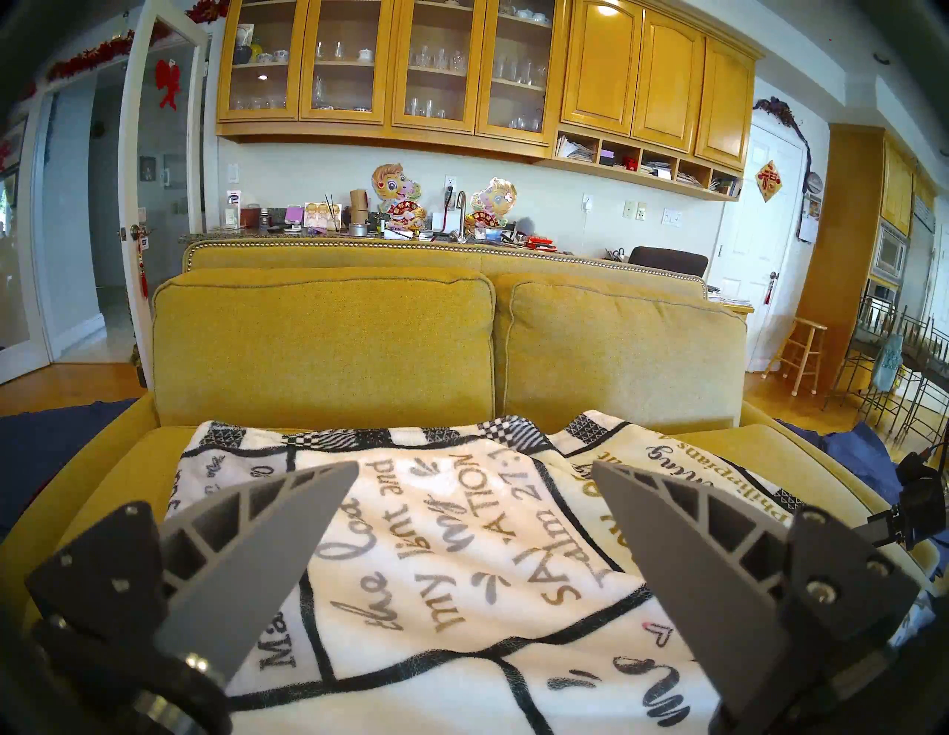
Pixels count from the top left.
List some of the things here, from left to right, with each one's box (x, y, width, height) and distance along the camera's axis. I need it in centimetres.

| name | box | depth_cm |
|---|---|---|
| yellow sofa | [0, 240, 887, 384] | 59.6 |
| white printed blanket | [168, 411, 630, 323] | 29.4 |
| wooden wall cabinet | [218, 0, 89, 121] | 144.7 |
| wooden wall cabinet | [299, 0, 95, 124] | 150.8 |
| cartoon figure decoration | [372, 164, 54, 66] | 204.5 |
| wooden wall cabinet | [391, 0, 95, 133] | 162.3 |
| cartoon figure decoration | [465, 177, 52, 58] | 216.5 |
| wooden wall cabinet | [561, 0, 83, 136] | 165.5 |
| black office chair | [628, 246, 81, 31] | 160.6 |
| wooden wall cabinet | [632, 9, 73, 144] | 177.4 |
| wooden wall cabinet | [695, 38, 59, 131] | 181.5 |
| white door | [708, 125, 96, 247] | 255.2 |

